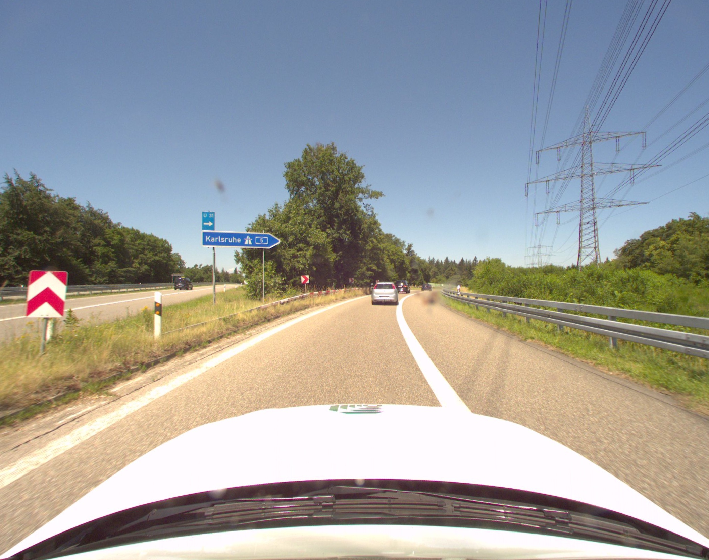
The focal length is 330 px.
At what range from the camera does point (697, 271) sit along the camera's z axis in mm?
54764

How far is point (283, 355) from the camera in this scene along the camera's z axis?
250 inches

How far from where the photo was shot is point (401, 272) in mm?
80097

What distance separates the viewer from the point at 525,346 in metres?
7.56

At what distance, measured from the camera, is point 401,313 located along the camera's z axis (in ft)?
48.7

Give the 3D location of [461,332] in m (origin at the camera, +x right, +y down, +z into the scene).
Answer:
(3.12, 1.51, 9.59)

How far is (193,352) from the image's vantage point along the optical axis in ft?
21.6

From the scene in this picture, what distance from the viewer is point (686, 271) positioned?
67589mm

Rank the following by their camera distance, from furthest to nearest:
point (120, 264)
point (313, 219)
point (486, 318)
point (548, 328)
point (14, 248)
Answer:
point (120, 264)
point (14, 248)
point (313, 219)
point (486, 318)
point (548, 328)

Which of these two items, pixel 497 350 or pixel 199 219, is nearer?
pixel 497 350

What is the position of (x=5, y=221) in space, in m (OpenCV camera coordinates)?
(-56.92, -9.48, 52.41)

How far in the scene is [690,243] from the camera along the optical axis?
6730 cm

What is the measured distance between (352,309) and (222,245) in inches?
300

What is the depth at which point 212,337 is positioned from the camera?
25.2 ft

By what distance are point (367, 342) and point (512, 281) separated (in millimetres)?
19079

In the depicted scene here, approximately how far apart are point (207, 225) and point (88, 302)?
28.3 feet

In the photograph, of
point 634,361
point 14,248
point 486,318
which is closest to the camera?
point 634,361

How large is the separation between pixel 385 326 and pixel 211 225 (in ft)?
37.3

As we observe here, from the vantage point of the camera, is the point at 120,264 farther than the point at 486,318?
Yes

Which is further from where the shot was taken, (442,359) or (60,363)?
(442,359)

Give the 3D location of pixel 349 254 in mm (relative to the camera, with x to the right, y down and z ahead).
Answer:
(-549, -2831, 36117)

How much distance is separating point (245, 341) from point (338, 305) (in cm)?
1119

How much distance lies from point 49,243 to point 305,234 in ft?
189
